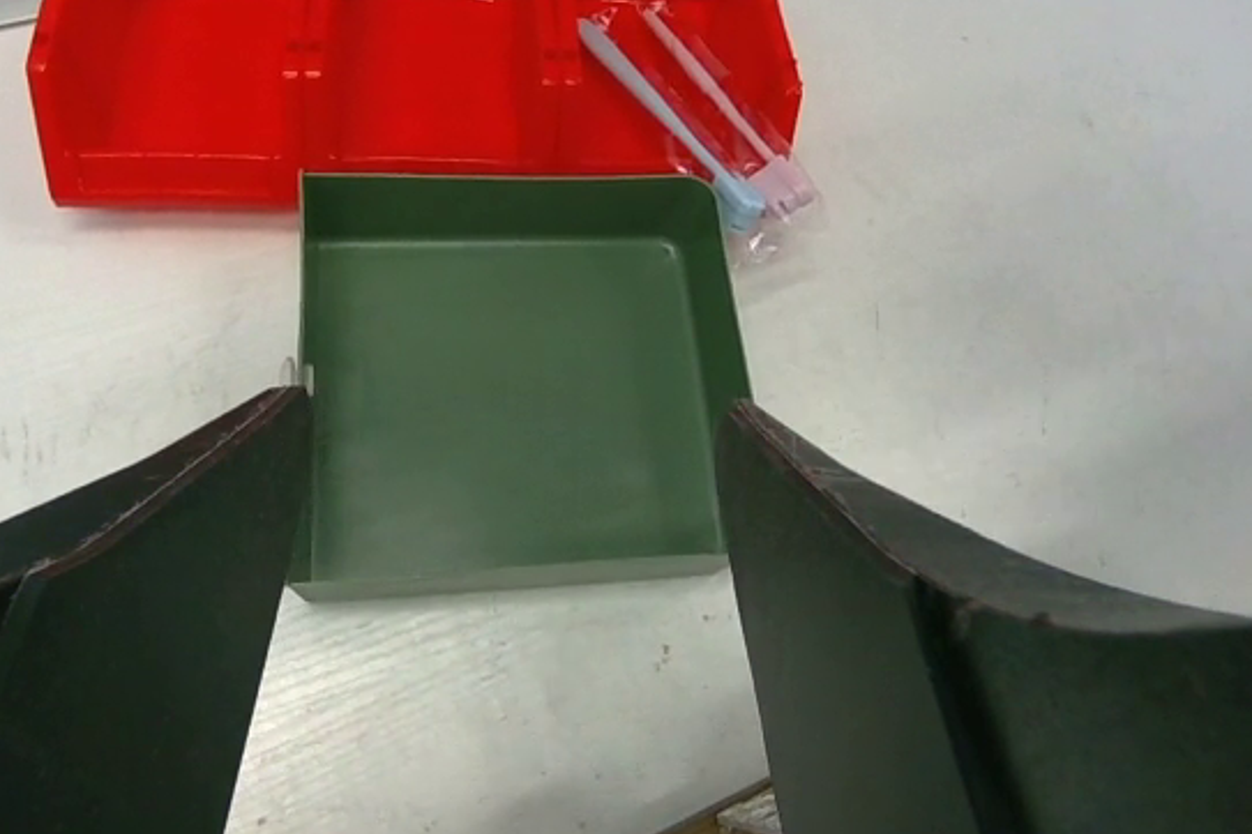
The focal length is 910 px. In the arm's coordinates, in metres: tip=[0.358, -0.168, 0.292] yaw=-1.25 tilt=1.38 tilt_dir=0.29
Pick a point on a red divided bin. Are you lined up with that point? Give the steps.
Red divided bin: pixel (187, 26)
Going straight down, the gripper lands at: (448, 648)
Gap right in the image: about -0.166 m
Gap up in the image: about 0.323 m
Image right, in the arm's axes = (cos(yaw), sin(yaw)) = (cos(-1.25), sin(-1.25)) = (0.315, -0.949)
Image up, in the arm's axes = (-sin(yaw), cos(yaw)) = (0.949, 0.315)
Move = gap right * image right + gap up * image up = -0.166 * (0.315, -0.949) + 0.323 * (0.949, 0.315) = (0.254, 0.259) m
New position = tip + move = (0.358, -0.168) + (0.254, 0.259) = (0.612, 0.091) m
Distance to move = sqrt(0.254^2 + 0.259^2) = 0.363 m
Lined up (within 0.02 m)? 0.363 >= 0.02, so no
